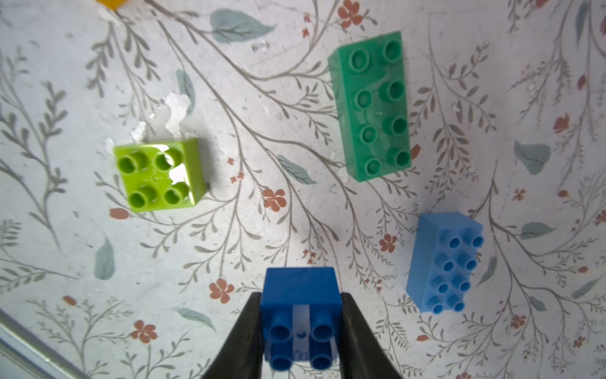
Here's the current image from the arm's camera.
Operator: Give me the range from the camera to the spot at (238, 144).
A. 3.2 cm B. 6.3 cm C. 12.4 cm
Robot: C.
Operator: How far off is the dark green long brick at (370, 105) from whoever took this picture?
A. 6.2 cm B. 10.3 cm
Robot: B.
Operator: How much distance separates the camera from the spot at (462, 168)?
A. 3.6 cm B. 14.6 cm C. 7.3 cm
Robot: B.
Operator: distance from camera to the blue square brick at (300, 305)?
A. 4.7 cm B. 7.5 cm
Robot: B.
Operator: Given the spot at (414, 50) and the spot at (345, 258), return the one farther from the camera.
A. the spot at (345, 258) B. the spot at (414, 50)
Robot: A.
